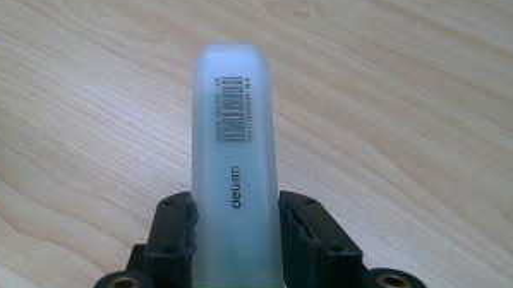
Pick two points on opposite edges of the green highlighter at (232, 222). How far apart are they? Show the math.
Actual size ≈ 1.9 cm
Edges: (198, 222), (278, 222)
Size in pixels = 278 - 198 = 80 px
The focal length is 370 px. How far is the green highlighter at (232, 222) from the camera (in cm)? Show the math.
Distance from the camera = focal length · actual size / size in pixels = 370 · 1.9 / 80 = 8.8 cm
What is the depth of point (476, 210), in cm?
16.8
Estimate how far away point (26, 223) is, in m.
0.163
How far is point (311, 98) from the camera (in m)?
0.193
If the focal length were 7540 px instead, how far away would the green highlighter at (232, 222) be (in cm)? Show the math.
Distance from the camera = focal length · actual size / size in pixels = 7540 · 1.9 / 80 = 179.1 cm
